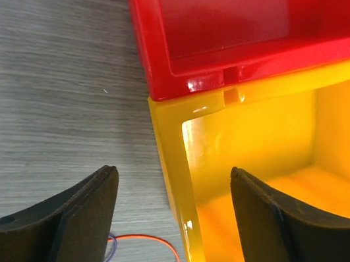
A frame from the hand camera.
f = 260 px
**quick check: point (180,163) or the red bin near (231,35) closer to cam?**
Point (180,163) is the nearer one.

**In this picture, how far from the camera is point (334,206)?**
Depth: 0.195m.

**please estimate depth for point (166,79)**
0.107m.

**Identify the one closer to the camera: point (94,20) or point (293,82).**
Point (293,82) is the nearer one.

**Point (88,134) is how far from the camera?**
Maybe 0.181m.

